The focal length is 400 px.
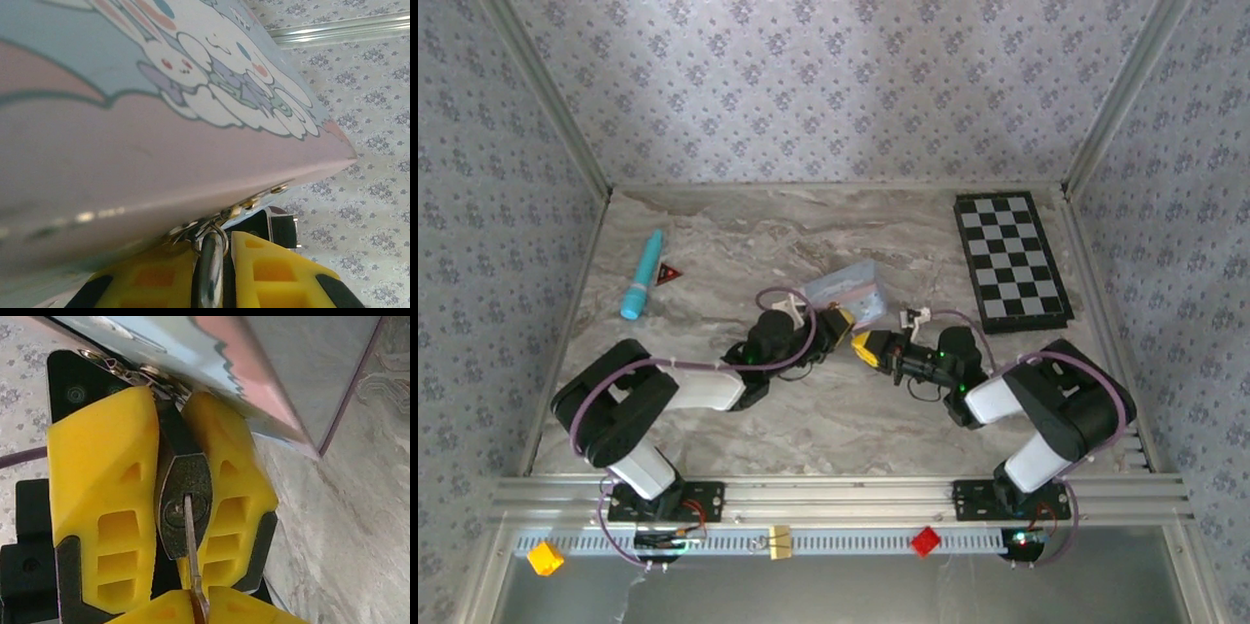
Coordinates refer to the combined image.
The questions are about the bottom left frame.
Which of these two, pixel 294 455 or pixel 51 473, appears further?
pixel 294 455

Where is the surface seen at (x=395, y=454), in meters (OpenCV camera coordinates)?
(0.111, -0.009, 0.234)

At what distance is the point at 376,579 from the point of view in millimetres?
284

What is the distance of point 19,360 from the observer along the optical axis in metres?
0.71

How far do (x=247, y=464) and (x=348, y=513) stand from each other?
0.24 meters

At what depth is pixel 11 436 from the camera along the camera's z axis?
716 millimetres

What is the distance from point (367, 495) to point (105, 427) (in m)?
0.23

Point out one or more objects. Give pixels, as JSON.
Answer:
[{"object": "key", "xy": [191, 551]}]

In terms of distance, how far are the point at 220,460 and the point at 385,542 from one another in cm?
20.8

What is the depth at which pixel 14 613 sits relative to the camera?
0.14 meters

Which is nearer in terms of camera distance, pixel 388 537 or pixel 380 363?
pixel 380 363

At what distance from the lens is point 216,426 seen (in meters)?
0.10

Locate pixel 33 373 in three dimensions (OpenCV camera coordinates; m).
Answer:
(-0.311, -0.175, 0.712)

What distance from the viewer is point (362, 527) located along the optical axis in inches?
11.59

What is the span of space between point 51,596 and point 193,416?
89mm

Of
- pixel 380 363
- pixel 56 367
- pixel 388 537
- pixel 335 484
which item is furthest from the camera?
pixel 335 484

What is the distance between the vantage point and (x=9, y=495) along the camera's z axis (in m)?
0.72

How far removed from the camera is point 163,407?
0.10m
